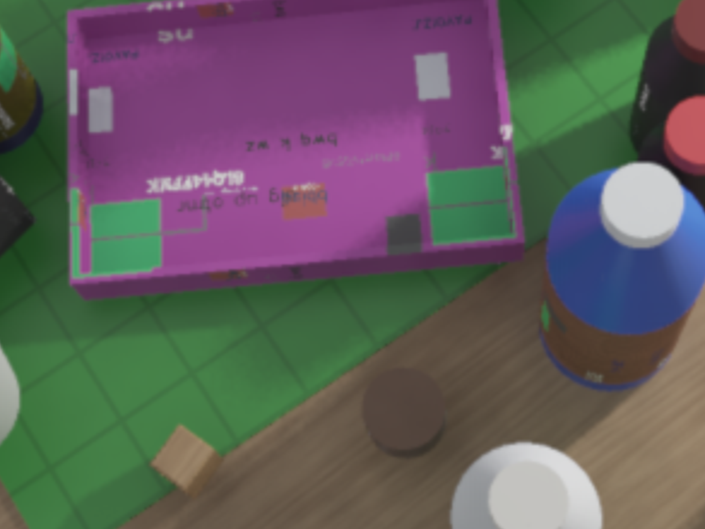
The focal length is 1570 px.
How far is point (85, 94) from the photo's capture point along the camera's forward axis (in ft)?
2.689

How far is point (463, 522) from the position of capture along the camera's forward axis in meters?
0.640

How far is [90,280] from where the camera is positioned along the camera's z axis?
2.525 ft

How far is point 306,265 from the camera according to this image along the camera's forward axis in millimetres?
768

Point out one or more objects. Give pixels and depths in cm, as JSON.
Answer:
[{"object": "tray", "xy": [289, 135], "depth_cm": 81.2}]

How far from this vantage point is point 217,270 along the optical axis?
2.512 ft
